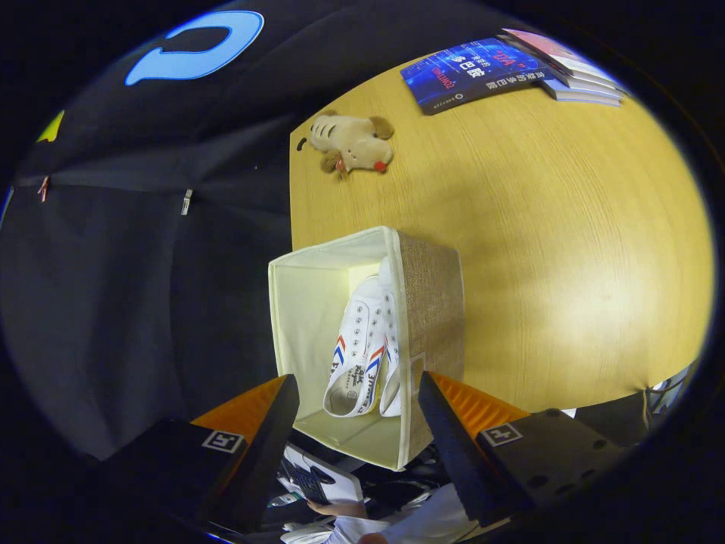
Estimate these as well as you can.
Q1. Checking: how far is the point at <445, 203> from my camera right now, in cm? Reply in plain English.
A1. The estimated depth of the point at <445, 203> from the camera is 34.1 cm.

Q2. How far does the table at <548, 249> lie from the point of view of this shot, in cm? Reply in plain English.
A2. Measured from the camera, the table at <548, 249> is 24.4 cm away.

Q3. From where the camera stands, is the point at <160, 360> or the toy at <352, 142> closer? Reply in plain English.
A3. When the point at <160, 360> and the toy at <352, 142> are compared by distance to the camera, the closer is the toy at <352, 142>.

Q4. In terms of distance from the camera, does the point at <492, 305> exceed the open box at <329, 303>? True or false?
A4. False.

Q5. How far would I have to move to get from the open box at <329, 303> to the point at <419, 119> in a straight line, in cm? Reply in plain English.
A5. The distance separating the open box at <329, 303> and the point at <419, 119> is roughly 40.9 cm.

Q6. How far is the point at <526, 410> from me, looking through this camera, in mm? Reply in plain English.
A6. The distance from the camera to the point at <526, 410> is 237 mm.

